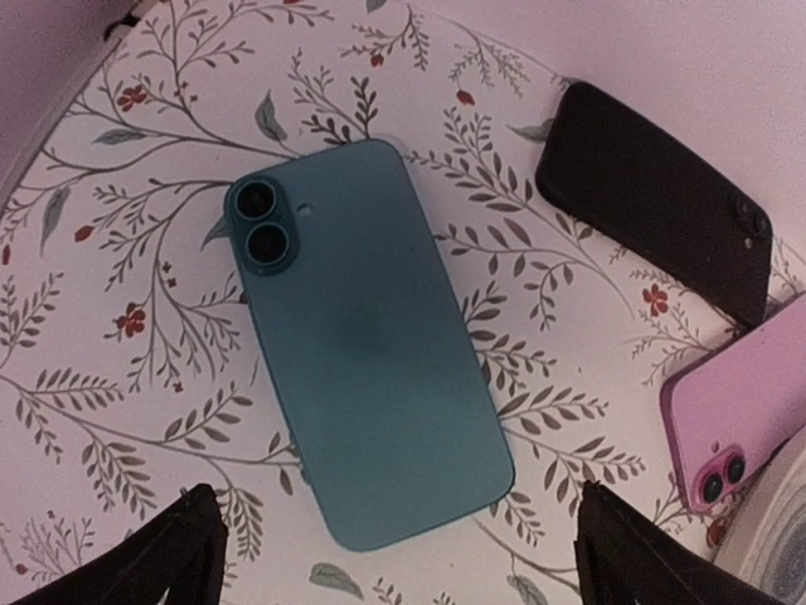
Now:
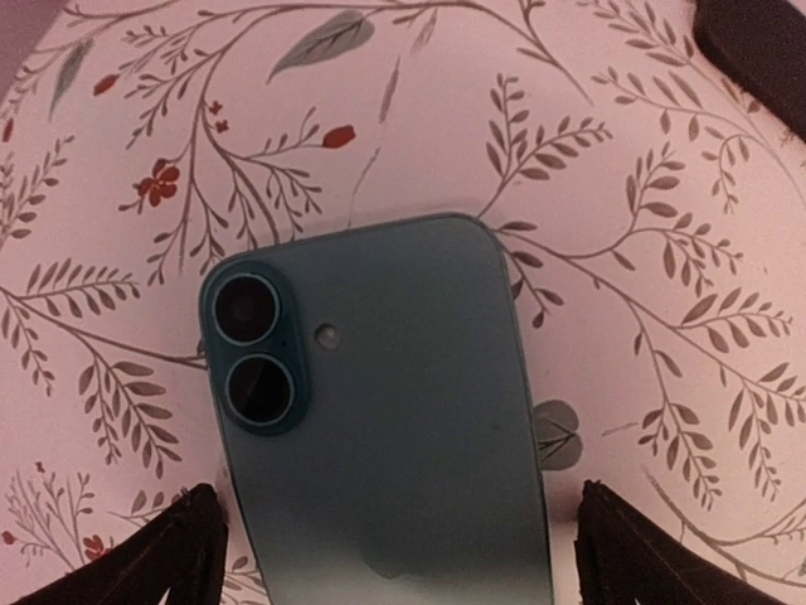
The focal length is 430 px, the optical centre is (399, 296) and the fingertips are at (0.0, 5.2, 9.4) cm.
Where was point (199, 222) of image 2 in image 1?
[161, 351]
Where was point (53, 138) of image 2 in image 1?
[46, 271]
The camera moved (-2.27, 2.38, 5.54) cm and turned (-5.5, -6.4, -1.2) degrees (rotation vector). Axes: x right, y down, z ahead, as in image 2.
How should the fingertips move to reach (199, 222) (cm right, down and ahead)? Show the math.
Same point in image 1: (161, 351)
Lens distortion: too large to triangulate
Depth ≈ 10.1 cm
Right of the camera ≈ -5.1 cm
Down from the camera ≈ -1.9 cm
Offset = (right, down, depth) − fingertips = (-5.1, -1.9, 10.1) − (0.0, 5.2, 9.4) = (-5.1, -7.1, 0.7) cm
Would the fingertips close on that exact spot? no
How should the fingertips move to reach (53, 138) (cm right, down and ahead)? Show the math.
Same point in image 1: (46, 271)
Lens distortion: too large to triangulate
Depth ≈ 10.5 cm
Right of the camera ≈ -11.6 cm
Down from the camera ≈ -5.3 cm
Offset = (right, down, depth) − fingertips = (-11.6, -5.3, 10.5) − (0.0, 5.2, 9.4) = (-11.6, -10.5, 1.1) cm
Would the fingertips close on that exact spot? no
